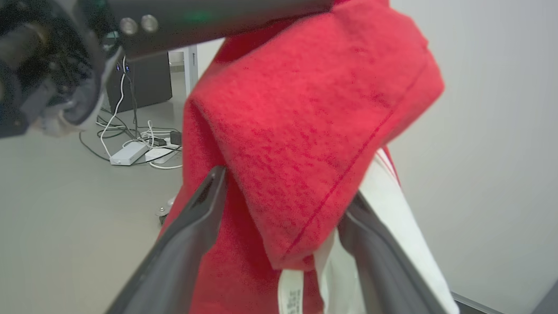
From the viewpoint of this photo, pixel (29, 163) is 109.0 cm away.
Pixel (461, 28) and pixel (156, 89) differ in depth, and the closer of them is pixel (461, 28).
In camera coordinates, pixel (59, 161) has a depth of 112.3 cm.
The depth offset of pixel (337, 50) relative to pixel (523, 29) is -29.4 cm.
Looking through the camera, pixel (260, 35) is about 10.0 cm away.
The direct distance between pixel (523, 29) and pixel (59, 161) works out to 155.8 cm.
